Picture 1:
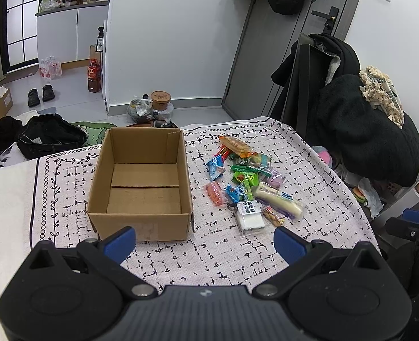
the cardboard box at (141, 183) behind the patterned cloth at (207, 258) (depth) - 3in.
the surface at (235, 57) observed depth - 58in.
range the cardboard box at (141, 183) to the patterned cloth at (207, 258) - 8in.
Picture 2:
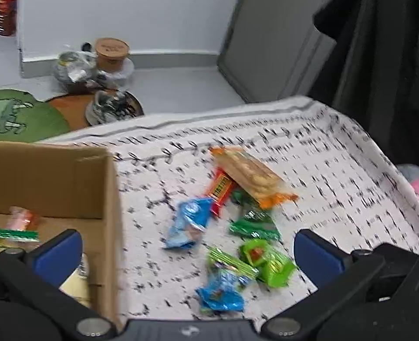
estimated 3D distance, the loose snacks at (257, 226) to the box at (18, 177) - 9in.
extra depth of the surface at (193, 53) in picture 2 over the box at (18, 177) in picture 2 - 48in.
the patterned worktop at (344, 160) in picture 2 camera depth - 18in.
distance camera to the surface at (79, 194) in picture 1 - 15in.
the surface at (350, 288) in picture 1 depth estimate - 2in.
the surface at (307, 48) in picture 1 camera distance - 19in.
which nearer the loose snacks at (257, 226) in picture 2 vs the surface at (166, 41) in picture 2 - The loose snacks at (257, 226) in picture 2.
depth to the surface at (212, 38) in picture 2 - 57in.
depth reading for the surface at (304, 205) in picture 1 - 18in.
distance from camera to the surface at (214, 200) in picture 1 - 17in.
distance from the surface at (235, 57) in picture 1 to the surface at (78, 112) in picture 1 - 50in.
